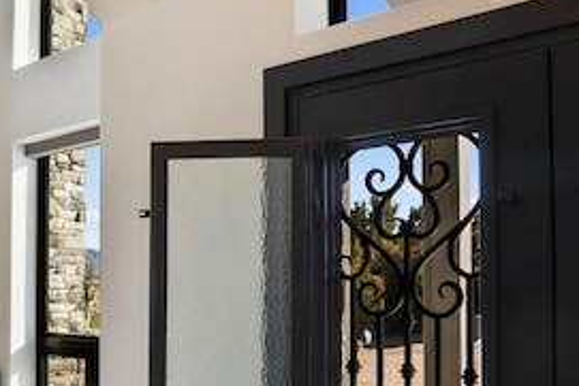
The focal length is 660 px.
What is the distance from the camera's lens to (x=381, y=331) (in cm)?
205

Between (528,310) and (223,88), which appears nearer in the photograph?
(528,310)

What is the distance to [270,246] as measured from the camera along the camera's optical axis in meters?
2.10

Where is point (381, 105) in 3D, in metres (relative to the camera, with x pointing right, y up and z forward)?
(0.26, 0.25, 2.04)

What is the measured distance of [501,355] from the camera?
1.77m

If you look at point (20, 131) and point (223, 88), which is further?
point (20, 131)

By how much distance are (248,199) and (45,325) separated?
4.04 meters

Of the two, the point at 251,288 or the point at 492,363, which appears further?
the point at 251,288

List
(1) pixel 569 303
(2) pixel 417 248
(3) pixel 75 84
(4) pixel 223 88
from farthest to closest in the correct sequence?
(3) pixel 75 84
(4) pixel 223 88
(2) pixel 417 248
(1) pixel 569 303

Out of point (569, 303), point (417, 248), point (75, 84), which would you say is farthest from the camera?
point (75, 84)

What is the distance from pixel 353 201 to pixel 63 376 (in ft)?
13.2

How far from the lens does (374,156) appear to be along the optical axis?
2.09m

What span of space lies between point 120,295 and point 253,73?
1.00 m

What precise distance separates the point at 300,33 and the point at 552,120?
2.80 ft

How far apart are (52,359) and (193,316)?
3799mm

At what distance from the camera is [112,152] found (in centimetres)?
265

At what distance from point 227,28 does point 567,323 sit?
1457mm

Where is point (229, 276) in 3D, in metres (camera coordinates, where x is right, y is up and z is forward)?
(-0.20, -0.27, 2.11)

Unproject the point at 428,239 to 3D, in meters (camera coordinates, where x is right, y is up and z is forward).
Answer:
(0.40, -0.15, 2.00)

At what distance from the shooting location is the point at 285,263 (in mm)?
2079

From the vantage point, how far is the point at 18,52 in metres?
5.64

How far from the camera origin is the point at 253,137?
7.51ft

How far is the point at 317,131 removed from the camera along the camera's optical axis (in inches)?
84.7
